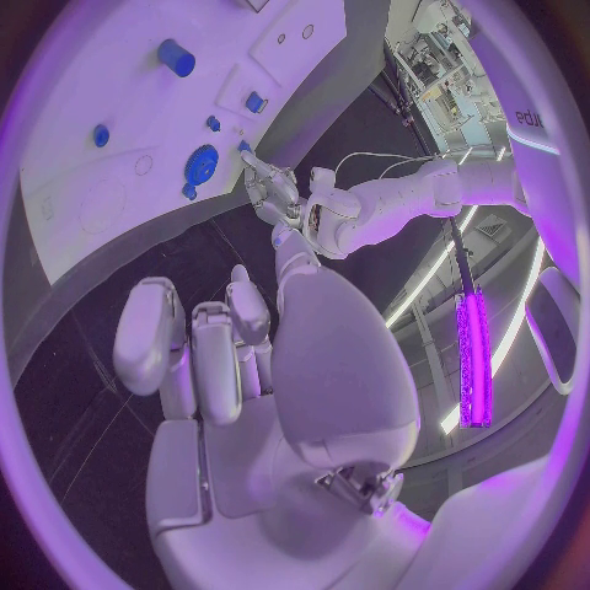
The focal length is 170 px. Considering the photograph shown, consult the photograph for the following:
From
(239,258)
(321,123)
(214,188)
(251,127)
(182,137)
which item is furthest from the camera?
(239,258)

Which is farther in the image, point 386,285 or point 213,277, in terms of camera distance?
point 386,285

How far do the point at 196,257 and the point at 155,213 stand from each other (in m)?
0.571

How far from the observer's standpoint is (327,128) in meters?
0.539

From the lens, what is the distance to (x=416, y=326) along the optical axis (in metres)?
2.443

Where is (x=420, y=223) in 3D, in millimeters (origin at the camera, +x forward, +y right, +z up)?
(990, 1014, 442)

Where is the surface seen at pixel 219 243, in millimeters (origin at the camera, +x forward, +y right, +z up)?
(835, -377, 221)

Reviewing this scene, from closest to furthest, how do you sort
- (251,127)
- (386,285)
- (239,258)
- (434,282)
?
(251,127) < (239,258) < (386,285) < (434,282)

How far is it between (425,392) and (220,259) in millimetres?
3216

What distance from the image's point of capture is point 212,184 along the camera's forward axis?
29.2cm

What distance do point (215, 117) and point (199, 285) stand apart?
67.5cm

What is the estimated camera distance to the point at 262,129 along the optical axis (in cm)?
27.5

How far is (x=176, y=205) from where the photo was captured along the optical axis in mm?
238

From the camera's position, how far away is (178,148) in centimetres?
15.6

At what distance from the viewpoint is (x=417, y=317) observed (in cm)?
225.4

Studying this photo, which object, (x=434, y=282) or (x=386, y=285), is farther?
(x=434, y=282)

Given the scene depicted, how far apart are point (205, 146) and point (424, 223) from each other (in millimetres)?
1454

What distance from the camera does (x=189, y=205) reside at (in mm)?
277

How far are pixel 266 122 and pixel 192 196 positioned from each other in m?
0.188

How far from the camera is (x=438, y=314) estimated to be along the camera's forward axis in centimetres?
222.6

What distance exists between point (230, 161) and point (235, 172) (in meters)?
0.049

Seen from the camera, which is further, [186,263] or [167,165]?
[186,263]

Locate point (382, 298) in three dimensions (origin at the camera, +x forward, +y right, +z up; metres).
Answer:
(1.156, 0.722, -0.020)
